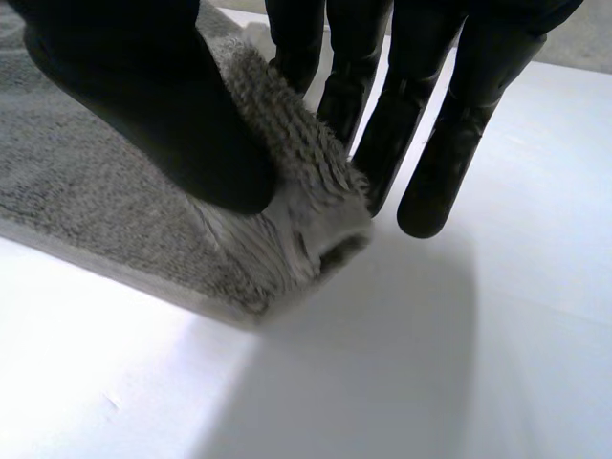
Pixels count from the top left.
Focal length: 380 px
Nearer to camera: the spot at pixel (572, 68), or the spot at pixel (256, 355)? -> The spot at pixel (256, 355).
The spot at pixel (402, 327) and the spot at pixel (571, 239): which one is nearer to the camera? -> The spot at pixel (402, 327).
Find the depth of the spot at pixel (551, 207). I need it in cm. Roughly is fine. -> 22 cm.
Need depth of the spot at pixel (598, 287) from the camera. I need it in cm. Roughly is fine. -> 17 cm.
